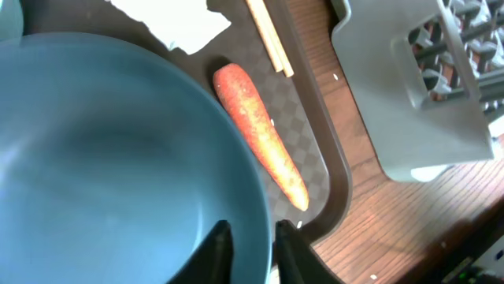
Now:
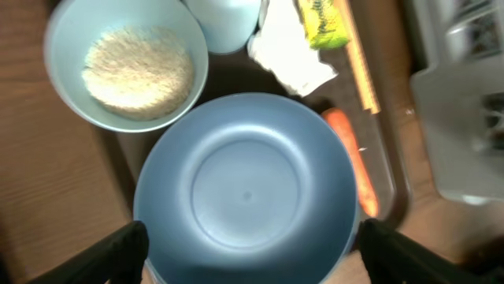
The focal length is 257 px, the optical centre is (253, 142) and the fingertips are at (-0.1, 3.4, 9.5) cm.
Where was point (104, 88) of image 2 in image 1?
out of view
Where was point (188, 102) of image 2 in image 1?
out of view
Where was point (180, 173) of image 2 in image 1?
out of view
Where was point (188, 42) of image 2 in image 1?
out of view
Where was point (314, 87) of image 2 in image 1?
[204, 42]
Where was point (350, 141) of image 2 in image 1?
[256, 104]
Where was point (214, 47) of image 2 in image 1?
out of view
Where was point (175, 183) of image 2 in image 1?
out of view
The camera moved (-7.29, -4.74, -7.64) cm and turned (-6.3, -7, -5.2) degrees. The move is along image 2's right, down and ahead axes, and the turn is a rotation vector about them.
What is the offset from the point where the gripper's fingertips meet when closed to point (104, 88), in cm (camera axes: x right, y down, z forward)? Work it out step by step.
In image 1: out of view, so can't triangulate
Estimated depth ≈ 22.5 cm
Right of the camera ≈ -13.3 cm
Down from the camera ≈ -4.7 cm
From the fingertips = (right, down, depth) − fingertips = (-13.3, -4.7, 22.5) − (-0.1, 3.4, 9.5) = (-13.2, -8.1, 13.0) cm
Between the fingers? no
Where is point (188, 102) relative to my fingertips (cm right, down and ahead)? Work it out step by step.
In image 1: out of view, so can't triangulate
Estimated depth ≈ 22.9 cm
Right of the camera = (x − centre x) × depth ÷ focal length = (188 − 253) × 22.9 ÷ 257 = -5.8 cm
Down from the camera = (y − centre y) × depth ÷ focal length = (102 − 142) × 22.9 ÷ 257 = -3.6 cm
From the fingertips = (right, down, depth) − fingertips = (-5.8, -3.6, 22.9) − (-0.1, 3.4, 9.5) = (-5.7, -7.0, 13.4) cm
Between the fingers? no
